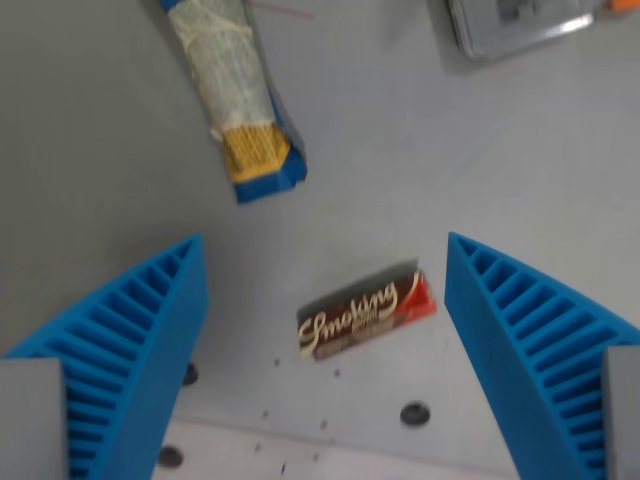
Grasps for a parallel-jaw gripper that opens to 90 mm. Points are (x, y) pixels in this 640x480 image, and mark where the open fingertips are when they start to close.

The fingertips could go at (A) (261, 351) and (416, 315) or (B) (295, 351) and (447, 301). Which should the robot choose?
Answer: B

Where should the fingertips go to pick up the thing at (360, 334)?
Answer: [[349, 283], [384, 350]]

